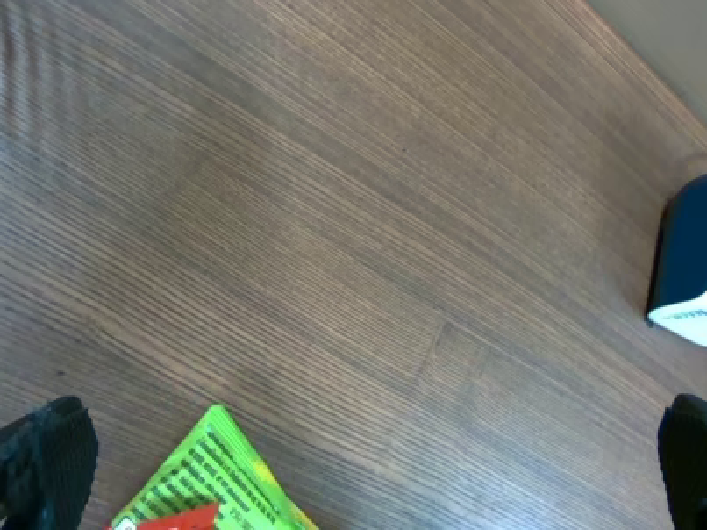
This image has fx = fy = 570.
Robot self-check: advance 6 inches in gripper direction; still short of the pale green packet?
no
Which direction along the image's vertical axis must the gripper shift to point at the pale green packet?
down
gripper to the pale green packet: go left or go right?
left
